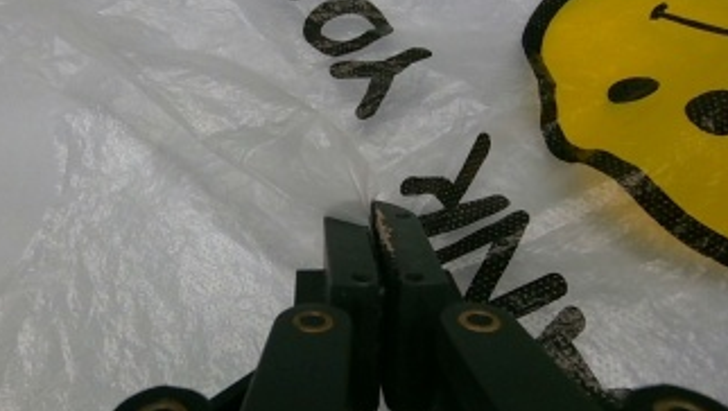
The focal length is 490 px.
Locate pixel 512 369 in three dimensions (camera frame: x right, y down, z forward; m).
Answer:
(0.018, 0.020, 0.062)

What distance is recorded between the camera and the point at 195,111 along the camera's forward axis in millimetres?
142

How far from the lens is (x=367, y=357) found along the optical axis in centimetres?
7.7

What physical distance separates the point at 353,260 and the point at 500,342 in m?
0.028

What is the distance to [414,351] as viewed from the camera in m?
0.075

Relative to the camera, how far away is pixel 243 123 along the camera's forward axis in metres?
0.138

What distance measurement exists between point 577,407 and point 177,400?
0.152 feet

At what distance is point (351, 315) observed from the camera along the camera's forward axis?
7.6 centimetres

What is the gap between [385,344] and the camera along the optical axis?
80 mm

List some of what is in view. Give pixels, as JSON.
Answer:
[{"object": "bag", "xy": [182, 120]}]

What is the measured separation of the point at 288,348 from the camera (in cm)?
6.4

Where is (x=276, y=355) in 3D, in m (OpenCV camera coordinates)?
(-0.011, 0.020, 0.062)

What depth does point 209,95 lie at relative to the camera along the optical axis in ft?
0.476

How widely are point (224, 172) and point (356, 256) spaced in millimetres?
59
